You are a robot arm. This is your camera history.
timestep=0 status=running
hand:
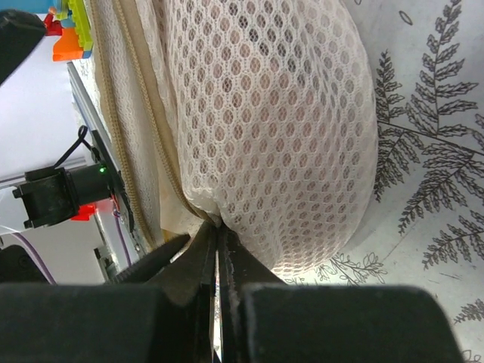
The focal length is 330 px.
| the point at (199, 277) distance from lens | 8.0 cm |
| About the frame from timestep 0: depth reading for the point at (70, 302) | 3.2 cm |
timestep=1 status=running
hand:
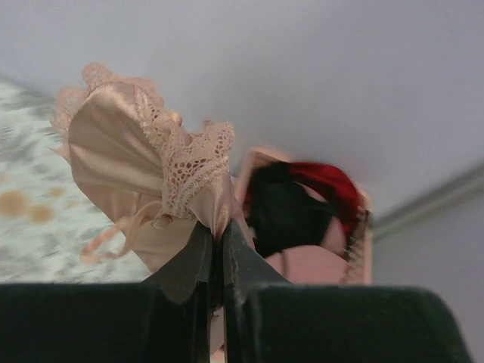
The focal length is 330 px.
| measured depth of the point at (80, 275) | 40.4 cm |
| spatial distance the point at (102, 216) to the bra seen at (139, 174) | 34.4 cm |
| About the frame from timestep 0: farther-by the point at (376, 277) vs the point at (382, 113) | 2.1 cm |
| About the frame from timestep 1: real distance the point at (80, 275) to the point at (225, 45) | 33.4 cm |
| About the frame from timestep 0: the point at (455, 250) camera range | 9.9 cm |
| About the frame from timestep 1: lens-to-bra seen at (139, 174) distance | 14.5 cm |
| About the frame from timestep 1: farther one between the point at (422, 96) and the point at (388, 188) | The point at (388, 188) |
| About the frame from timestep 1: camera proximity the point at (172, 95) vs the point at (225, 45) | The point at (225, 45) |
